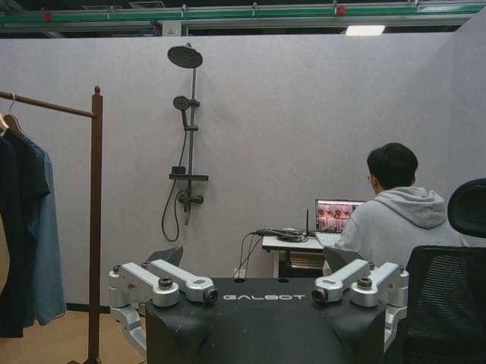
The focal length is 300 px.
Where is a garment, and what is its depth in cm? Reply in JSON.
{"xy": [14, 293], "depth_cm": 92.7}
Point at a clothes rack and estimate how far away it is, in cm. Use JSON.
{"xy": [95, 115], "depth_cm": 146.2}
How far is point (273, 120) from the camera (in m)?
2.192
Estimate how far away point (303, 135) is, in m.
2.170
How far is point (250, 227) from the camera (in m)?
2.219
